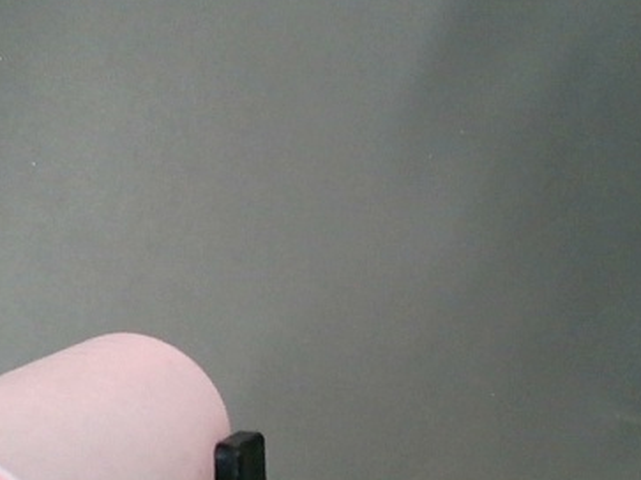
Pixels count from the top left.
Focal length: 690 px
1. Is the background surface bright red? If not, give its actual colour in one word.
Grey
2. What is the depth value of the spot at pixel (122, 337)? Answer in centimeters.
20.0
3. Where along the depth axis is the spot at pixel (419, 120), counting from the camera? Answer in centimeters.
51.9
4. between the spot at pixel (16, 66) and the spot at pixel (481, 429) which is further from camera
spot at pixel (481, 429)
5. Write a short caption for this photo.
A rounded pink object at the corner of a plain grey surface.
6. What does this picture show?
A smooth, rounded pink object sits partly in view at the lower left beside a black gripper tip, with a plain grey surface filling the rest.
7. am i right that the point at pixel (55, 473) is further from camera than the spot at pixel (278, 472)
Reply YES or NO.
NO.
